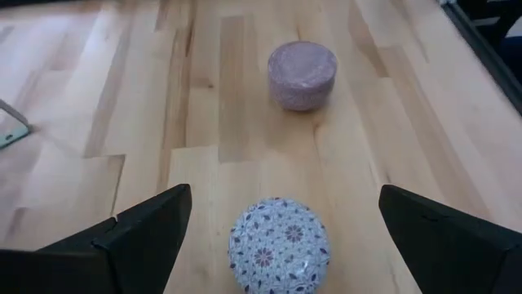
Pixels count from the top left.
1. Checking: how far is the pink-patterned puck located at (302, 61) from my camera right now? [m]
Close to 0.231 meters.
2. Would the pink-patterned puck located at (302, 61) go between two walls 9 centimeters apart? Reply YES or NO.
YES
